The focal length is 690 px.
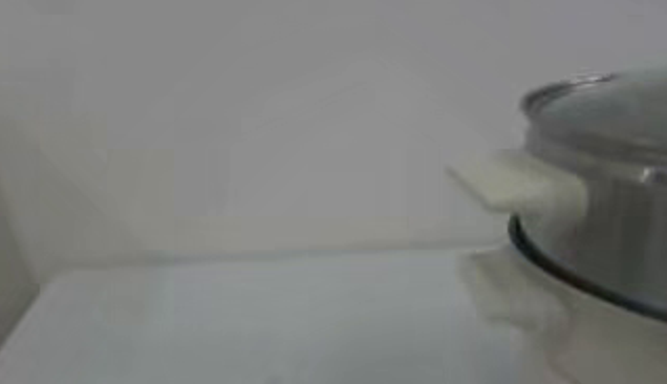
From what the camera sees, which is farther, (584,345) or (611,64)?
(611,64)

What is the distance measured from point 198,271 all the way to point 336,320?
191mm

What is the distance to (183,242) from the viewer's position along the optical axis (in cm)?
77.3

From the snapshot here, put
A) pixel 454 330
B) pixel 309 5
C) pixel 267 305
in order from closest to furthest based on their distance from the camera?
pixel 454 330
pixel 267 305
pixel 309 5

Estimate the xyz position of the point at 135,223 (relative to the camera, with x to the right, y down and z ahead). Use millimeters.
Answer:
(-225, 35, 762)

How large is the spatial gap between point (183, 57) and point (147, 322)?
276mm

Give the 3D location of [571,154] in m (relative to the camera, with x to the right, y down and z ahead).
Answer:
(0.110, -0.016, 0.343)

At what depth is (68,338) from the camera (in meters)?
0.596

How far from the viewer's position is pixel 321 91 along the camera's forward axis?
2.440 feet

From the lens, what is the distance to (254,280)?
714 millimetres

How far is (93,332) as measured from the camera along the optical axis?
23.99 inches

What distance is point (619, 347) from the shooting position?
0.326m

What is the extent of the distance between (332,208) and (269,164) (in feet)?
0.283

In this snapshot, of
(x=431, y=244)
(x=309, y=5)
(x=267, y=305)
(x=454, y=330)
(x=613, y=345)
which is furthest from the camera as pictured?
(x=431, y=244)

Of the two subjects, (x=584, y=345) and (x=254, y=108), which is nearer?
(x=584, y=345)

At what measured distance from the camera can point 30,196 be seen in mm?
742

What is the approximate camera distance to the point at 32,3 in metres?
0.689

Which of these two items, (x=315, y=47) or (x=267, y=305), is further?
(x=315, y=47)

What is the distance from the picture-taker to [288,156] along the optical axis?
0.759 m

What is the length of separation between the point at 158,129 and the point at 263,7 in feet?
0.545

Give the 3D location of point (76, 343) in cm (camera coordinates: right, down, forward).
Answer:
(-23.3, 13.5, 59.1)

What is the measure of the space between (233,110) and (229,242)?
0.488ft

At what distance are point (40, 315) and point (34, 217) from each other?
0.490ft
